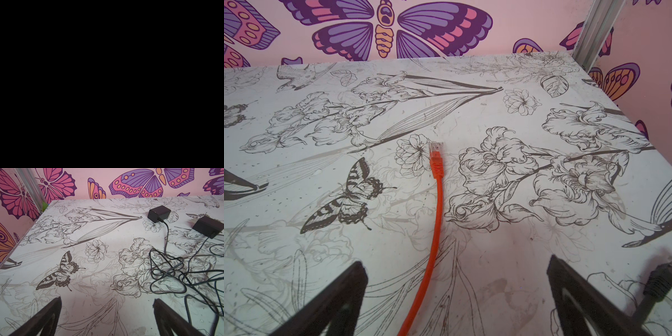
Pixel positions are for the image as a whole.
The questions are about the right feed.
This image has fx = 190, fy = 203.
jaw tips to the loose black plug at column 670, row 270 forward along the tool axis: 1.2 inches.
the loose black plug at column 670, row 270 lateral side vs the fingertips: Right.
